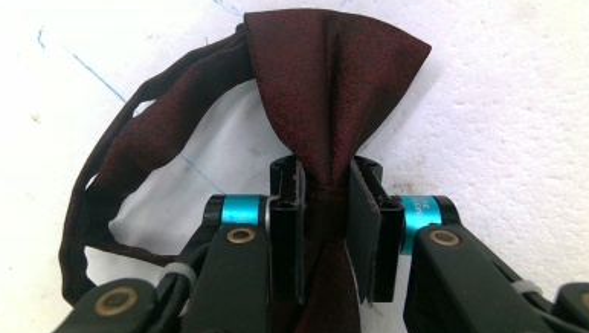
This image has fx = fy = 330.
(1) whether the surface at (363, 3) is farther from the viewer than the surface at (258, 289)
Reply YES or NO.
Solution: YES
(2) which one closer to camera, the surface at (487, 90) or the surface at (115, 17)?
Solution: surface at (487, 90)
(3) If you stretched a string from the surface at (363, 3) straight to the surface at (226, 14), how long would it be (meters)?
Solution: 0.049
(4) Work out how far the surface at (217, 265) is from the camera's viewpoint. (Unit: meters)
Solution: 0.060
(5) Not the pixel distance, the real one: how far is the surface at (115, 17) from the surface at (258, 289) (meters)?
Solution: 0.126
